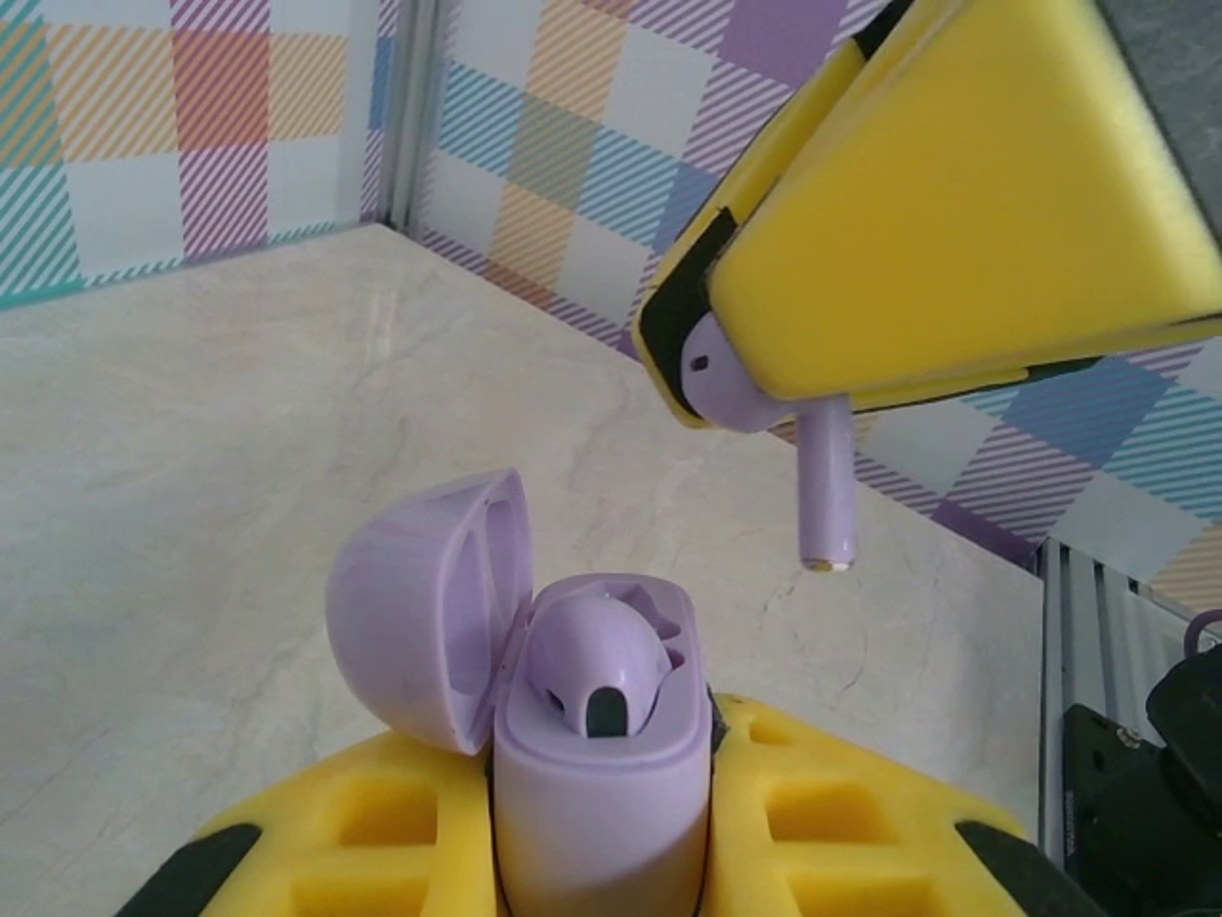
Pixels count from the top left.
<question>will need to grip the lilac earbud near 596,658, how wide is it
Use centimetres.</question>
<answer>approximately 1.3 centimetres</answer>
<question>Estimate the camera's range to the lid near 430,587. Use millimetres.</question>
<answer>approximately 62 millimetres</answer>
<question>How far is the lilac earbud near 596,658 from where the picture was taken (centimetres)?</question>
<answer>approximately 6.5 centimetres</answer>
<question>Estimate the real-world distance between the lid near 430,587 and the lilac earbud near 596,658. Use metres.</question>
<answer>approximately 0.015 metres</answer>
